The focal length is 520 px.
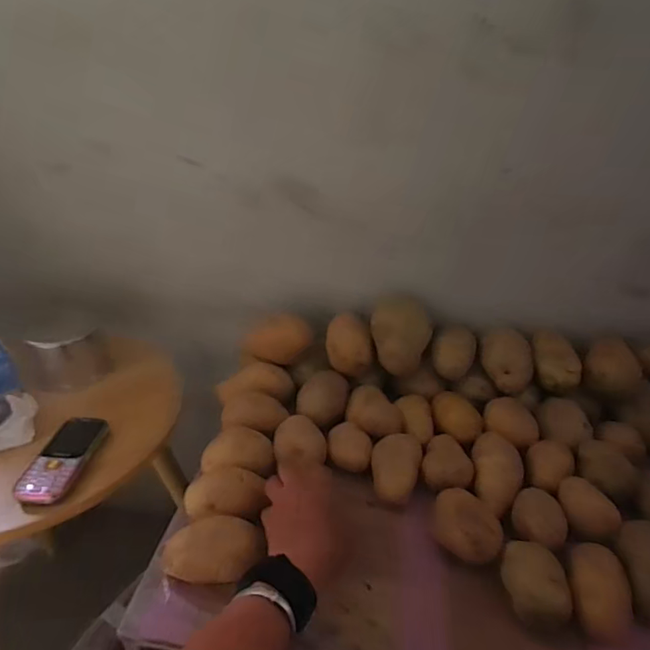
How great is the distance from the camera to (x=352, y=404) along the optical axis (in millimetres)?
670

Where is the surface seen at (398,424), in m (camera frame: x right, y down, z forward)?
(0.093, 0.124, 0.638)

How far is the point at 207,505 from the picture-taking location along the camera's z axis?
0.527 meters

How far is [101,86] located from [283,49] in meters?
0.264

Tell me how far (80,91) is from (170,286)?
293mm

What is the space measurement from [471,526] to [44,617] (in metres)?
0.936

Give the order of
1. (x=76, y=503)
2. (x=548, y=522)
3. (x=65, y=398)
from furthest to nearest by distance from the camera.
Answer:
(x=65, y=398)
(x=76, y=503)
(x=548, y=522)

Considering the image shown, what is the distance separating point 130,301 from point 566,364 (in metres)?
0.669

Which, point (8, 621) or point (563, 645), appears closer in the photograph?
point (563, 645)

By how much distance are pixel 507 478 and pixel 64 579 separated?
0.923 meters

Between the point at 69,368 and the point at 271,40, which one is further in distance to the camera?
the point at 69,368

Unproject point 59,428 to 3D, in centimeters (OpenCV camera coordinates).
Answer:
(-32.3, 12.7, 64.4)

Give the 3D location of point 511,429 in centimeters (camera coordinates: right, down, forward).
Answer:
(23.5, 13.1, 63.7)

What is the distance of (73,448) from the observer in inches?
23.43

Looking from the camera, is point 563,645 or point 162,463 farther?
point 162,463

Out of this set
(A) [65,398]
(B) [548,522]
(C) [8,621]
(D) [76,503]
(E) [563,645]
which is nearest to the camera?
(E) [563,645]

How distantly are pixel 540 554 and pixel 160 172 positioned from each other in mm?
682

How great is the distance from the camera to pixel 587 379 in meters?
0.670

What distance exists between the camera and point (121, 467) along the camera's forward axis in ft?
1.935

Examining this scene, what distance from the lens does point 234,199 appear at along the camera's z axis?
758 millimetres

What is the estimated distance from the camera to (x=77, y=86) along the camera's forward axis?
73.5 cm

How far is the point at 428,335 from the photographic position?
0.694m

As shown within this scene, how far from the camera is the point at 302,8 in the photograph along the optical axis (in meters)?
0.614
